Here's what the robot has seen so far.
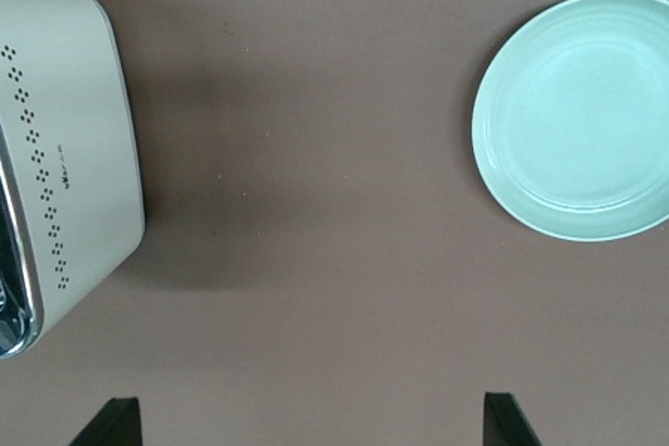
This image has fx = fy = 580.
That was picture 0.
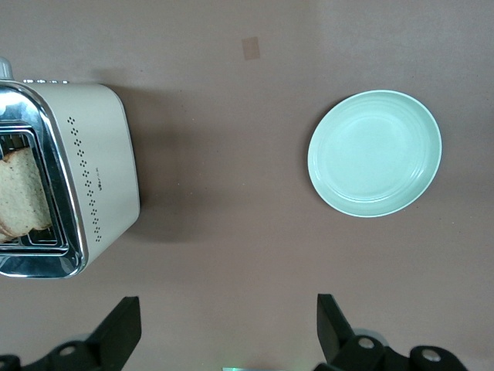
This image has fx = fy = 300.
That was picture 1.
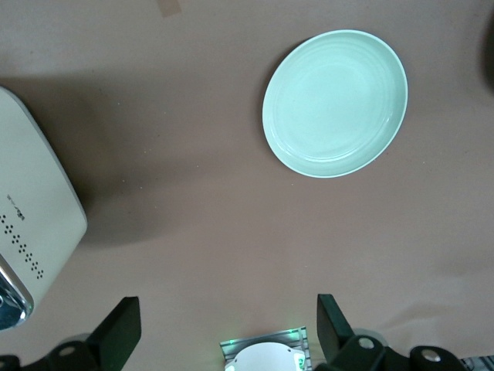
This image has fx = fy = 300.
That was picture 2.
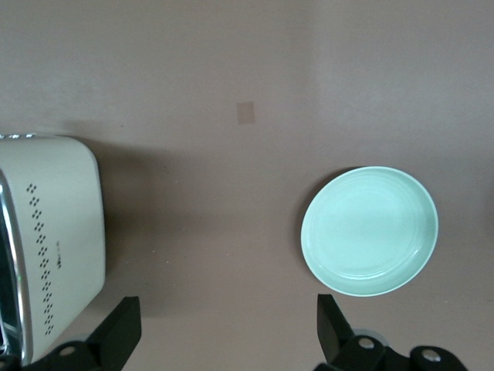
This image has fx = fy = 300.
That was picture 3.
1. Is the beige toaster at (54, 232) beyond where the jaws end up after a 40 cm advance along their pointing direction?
no
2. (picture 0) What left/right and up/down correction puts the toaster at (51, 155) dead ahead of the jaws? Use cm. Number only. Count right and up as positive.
-19, 7
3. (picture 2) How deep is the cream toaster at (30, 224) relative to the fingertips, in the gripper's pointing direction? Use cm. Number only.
17
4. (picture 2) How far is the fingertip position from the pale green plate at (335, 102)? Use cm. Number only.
33
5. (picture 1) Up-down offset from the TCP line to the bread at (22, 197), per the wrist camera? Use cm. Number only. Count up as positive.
4
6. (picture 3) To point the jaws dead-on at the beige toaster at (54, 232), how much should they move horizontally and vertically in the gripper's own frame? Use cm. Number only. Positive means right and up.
-20, 0
